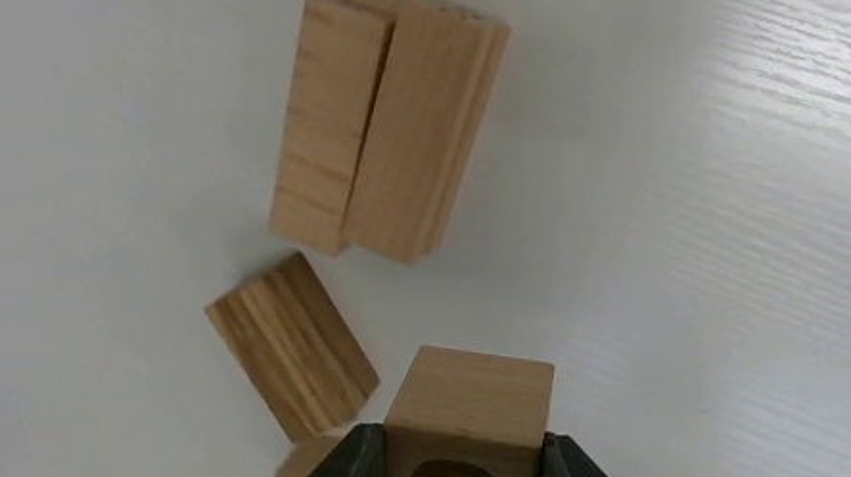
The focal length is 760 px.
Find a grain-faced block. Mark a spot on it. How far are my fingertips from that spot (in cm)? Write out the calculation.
Where the fingertips would meet: pixel (459, 442), depth ≈ 14.9 cm
Grain-faced block: pixel (278, 322), depth ≈ 25.8 cm
Forward = object depth − fingertip depth = 25.8 − 14.9 = 10.9 cm
Right of the fingertips ≈ -6.4 cm
Down from the fingertips ≈ -2.5 cm
Total distance = √(forward² + right² + down²) = √(10.9² + (-6.4)² + (-2.5)²) = 12.9 cm
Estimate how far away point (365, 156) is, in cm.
22.6
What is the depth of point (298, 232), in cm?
24.2
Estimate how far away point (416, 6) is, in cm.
20.6
